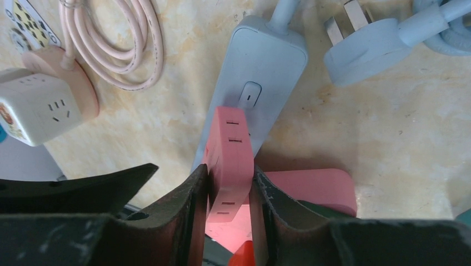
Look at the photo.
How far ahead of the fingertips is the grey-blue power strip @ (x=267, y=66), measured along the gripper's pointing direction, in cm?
3.1cm along the approach axis.

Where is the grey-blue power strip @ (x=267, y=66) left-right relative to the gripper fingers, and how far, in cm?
I'd say 2.1cm right.

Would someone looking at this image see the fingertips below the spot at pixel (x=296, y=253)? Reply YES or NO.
NO.

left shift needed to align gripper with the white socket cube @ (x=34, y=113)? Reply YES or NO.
YES

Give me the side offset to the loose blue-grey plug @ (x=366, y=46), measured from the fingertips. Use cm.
Around 6.1cm right.

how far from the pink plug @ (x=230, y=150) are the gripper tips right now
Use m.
approx 0.035m

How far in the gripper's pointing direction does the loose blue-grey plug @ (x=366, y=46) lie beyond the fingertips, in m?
Roughly 0.016m.

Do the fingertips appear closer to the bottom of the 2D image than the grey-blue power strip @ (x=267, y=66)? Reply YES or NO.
YES.

